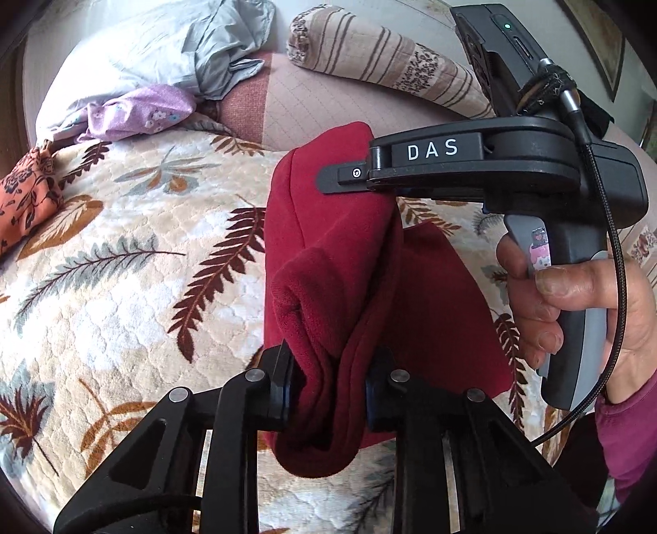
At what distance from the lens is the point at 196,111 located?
1.364 feet

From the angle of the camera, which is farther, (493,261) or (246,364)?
(493,261)

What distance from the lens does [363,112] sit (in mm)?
493

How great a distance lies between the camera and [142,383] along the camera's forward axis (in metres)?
0.152

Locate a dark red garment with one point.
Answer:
(341, 255)

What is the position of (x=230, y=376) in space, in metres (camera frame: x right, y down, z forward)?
(-0.078, 0.089, 0.186)

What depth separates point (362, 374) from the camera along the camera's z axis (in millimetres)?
84

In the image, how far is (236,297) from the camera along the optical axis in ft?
0.780

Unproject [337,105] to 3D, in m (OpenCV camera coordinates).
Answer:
(0.026, -0.359, 0.472)

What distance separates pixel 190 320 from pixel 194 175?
25.5cm

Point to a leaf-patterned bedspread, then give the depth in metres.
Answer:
[123,255], 0.219 metres

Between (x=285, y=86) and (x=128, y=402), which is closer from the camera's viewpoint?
(x=128, y=402)

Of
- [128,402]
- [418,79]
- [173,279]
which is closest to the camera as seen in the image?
[128,402]

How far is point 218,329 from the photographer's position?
8.28 inches

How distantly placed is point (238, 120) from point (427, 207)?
1.405ft

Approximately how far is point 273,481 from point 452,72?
0.666m

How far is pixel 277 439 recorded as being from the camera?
77mm

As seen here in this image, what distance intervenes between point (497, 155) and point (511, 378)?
30.8cm

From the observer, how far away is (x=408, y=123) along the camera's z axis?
53.0 centimetres
